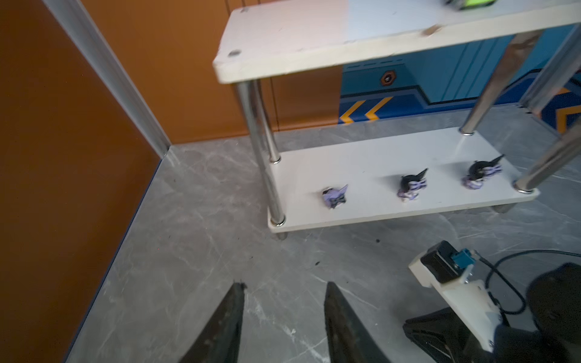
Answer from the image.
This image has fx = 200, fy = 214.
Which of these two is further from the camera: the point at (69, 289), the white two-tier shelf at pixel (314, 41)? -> point at (69, 289)
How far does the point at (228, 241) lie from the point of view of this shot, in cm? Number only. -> 45.8
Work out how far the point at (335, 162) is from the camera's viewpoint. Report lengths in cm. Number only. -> 47.5
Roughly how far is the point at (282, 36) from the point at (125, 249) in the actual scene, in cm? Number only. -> 54.3
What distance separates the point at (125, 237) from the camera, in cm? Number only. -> 50.4
